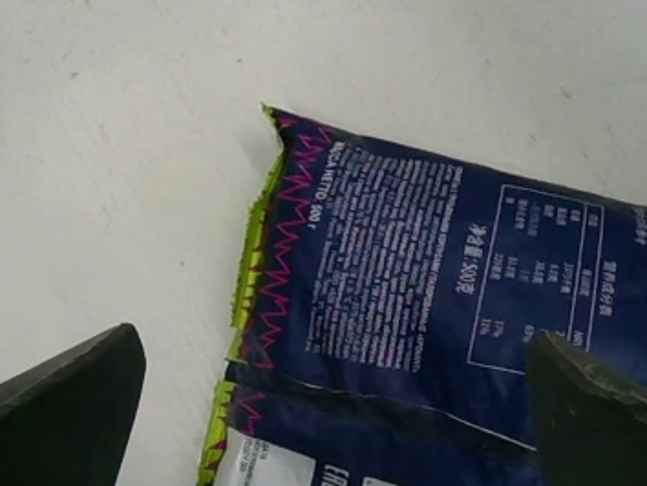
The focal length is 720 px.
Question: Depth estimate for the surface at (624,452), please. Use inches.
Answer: In camera coordinates, the surface at (624,452) has a depth of 3.7 inches.

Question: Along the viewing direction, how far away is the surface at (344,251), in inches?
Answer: The camera sees the surface at (344,251) at a depth of 9.2 inches.

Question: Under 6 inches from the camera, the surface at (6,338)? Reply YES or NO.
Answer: NO

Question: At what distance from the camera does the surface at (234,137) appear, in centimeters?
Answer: In camera coordinates, the surface at (234,137) has a depth of 29.5 centimeters.

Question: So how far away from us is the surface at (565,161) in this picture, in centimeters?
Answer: Relative to the camera, the surface at (565,161) sits at a depth of 27.0 centimeters.

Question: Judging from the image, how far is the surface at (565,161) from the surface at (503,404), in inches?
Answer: distance from the surface at (565,161) to the surface at (503,404) is roughly 4.3 inches

